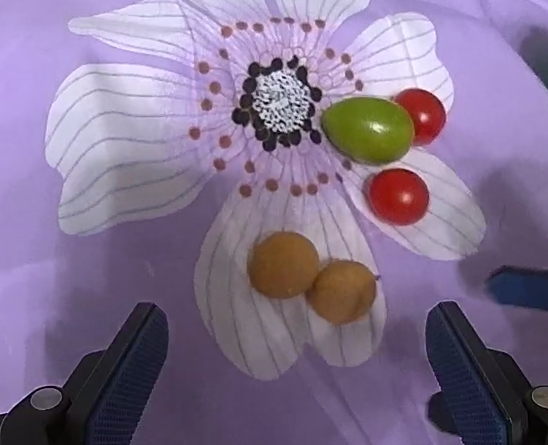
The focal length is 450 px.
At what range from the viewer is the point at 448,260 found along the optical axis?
21.3 centimetres

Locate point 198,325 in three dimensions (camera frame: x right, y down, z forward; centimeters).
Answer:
(-2.6, 3.5, 14.9)

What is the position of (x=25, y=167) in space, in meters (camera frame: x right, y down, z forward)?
(-0.104, -0.021, 0.167)

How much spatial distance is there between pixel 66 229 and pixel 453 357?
13.3 centimetres

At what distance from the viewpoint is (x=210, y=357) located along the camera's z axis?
0.145m

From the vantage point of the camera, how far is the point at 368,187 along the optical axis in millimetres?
208

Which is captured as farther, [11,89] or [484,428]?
[11,89]

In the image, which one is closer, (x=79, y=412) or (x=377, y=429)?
(x=79, y=412)

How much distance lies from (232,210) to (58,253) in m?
0.077

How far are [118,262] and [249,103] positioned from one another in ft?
0.350

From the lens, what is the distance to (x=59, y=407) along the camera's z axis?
0.074 m

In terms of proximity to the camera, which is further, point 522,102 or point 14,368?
point 522,102

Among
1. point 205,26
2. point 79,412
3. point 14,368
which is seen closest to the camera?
point 79,412

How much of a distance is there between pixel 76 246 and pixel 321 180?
0.118 meters

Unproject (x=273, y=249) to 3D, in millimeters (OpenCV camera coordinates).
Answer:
(0, 11, 173)

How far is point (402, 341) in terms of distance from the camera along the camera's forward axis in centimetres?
18.4

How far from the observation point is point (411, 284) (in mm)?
201

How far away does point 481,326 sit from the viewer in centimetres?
19.5

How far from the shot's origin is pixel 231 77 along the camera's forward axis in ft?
0.688

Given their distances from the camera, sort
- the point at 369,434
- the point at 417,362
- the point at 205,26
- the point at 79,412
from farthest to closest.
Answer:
the point at 205,26, the point at 417,362, the point at 369,434, the point at 79,412

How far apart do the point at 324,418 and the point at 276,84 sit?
0.156 m

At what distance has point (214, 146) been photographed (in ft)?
0.665

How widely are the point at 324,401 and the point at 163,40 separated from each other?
17.3cm
